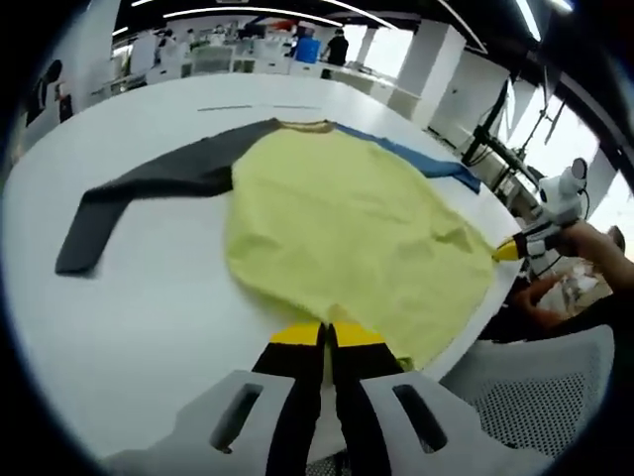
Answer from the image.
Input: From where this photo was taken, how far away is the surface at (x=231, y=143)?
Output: Roughly 0.275 metres
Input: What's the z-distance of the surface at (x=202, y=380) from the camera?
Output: Roughly 0.098 metres
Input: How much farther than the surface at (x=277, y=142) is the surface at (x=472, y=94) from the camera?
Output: Roughly 2.679 metres
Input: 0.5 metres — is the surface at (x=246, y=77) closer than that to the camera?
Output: Nope
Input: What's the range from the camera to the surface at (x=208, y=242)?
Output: Roughly 0.168 metres
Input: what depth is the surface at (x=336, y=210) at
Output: Roughly 0.232 metres
